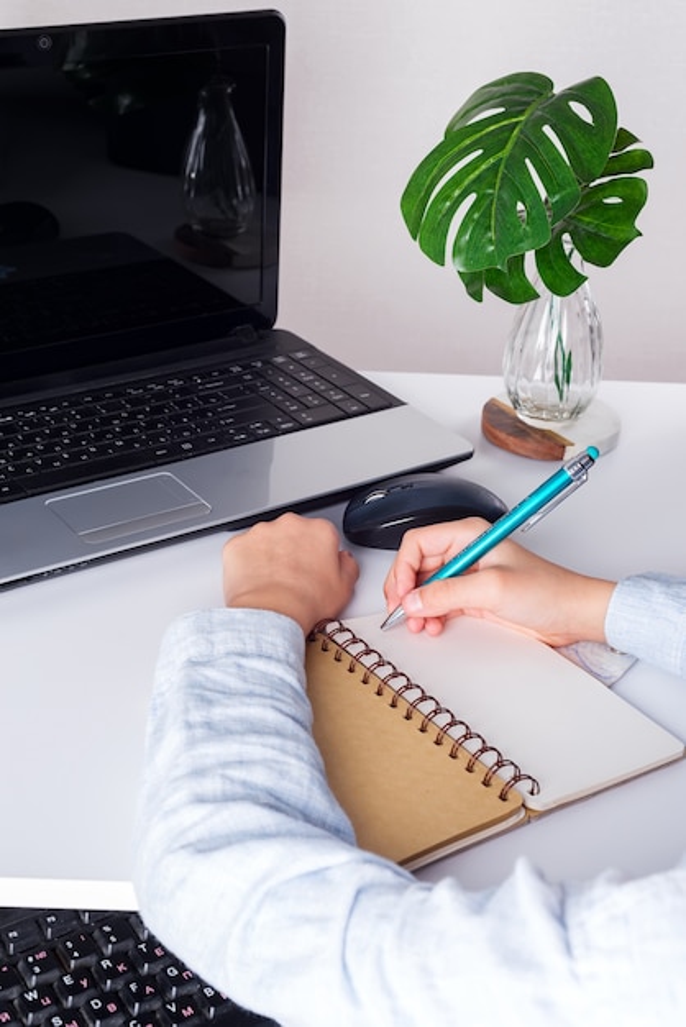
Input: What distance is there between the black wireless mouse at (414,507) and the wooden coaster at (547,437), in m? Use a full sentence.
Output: Measured in 3D, the distance from the black wireless mouse at (414,507) to the wooden coaster at (547,437) is 0.17 meters.
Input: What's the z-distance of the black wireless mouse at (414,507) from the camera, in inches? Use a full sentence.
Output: The estimated depth of the black wireless mouse at (414,507) from the camera is 44 inches.
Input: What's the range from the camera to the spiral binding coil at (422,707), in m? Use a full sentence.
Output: Relative to the camera, the spiral binding coil at (422,707) sits at a depth of 0.97 meters.
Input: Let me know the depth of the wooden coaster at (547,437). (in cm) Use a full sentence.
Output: The z-distance from the camera to the wooden coaster at (547,437) is 124 centimeters.
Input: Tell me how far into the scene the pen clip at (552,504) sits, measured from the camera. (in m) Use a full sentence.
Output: The pen clip at (552,504) is at a depth of 1.06 meters.
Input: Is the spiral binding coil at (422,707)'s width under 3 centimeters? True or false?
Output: True.
